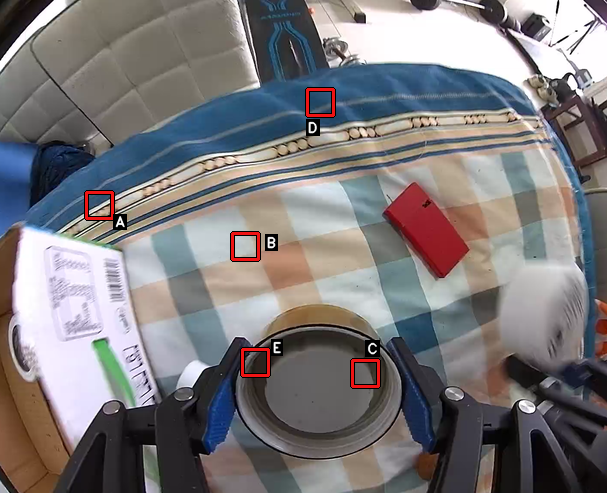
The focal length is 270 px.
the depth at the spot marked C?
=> 9.5cm
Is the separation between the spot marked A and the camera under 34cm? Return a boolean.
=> true
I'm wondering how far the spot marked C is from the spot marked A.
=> 25.2cm
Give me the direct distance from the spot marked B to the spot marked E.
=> 11.0cm
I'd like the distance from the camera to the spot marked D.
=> 19.1cm
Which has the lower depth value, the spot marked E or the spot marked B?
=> the spot marked E
